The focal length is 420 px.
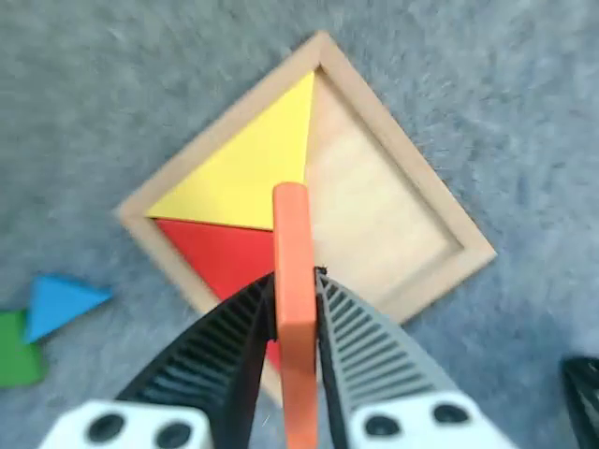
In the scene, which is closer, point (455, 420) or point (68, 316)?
point (455, 420)

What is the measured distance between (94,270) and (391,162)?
0.498ft

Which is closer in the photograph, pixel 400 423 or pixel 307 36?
pixel 400 423

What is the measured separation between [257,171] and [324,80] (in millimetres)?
49

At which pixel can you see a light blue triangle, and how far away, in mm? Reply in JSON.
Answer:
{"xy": [62, 297], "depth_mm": 201}

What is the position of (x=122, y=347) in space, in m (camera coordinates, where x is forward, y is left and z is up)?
(0.213, 0.089, -0.061)

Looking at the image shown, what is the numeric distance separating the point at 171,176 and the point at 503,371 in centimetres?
17.9

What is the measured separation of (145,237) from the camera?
19.7cm

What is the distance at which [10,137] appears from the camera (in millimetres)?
202

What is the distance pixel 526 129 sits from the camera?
186mm

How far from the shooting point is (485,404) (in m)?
0.204

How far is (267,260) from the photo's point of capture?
0.194 m

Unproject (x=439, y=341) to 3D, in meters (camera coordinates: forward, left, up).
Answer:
(0.201, -0.067, -0.055)

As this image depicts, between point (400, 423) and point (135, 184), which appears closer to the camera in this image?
point (400, 423)

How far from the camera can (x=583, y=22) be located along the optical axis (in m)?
0.179

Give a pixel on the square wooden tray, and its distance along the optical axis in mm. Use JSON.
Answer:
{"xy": [408, 154], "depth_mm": 185}

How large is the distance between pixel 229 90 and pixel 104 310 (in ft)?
0.406

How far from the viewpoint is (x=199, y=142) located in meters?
0.189

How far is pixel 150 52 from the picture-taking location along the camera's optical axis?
194 millimetres

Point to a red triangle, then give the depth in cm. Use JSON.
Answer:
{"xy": [219, 256], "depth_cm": 19.5}

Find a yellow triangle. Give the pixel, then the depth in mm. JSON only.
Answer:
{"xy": [249, 168], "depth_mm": 188}
